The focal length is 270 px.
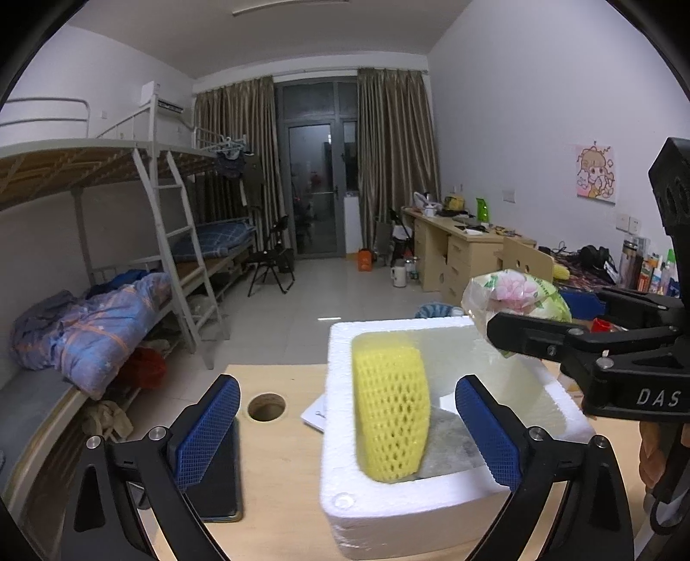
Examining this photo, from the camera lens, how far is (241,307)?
2.425 metres

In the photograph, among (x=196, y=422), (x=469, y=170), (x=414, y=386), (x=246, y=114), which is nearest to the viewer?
(x=196, y=422)

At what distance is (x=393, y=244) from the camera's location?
9.942 ft

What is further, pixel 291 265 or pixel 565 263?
pixel 291 265

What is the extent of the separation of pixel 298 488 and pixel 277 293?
8.452 feet

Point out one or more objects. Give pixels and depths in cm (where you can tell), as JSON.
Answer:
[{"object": "yellow foam net", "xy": [390, 414]}, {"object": "white foam box", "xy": [387, 509], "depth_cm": 9.2}, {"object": "wooden table", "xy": [280, 458], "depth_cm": 27.8}]

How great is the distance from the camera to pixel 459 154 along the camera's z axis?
2465 mm

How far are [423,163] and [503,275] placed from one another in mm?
3614

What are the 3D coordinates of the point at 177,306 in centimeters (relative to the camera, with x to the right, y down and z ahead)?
(-114.6, 3.8, 153.8)

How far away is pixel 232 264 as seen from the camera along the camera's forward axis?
9.517ft

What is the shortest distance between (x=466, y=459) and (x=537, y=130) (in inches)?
78.65

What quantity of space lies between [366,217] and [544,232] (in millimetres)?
2363

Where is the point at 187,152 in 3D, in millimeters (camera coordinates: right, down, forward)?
(-1265, -1176, 1592)

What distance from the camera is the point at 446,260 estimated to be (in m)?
2.393

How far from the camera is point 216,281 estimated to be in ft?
8.939

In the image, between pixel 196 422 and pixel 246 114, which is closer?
pixel 196 422

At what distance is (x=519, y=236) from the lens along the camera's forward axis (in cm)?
160.4

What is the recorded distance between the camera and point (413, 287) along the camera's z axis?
8.924ft
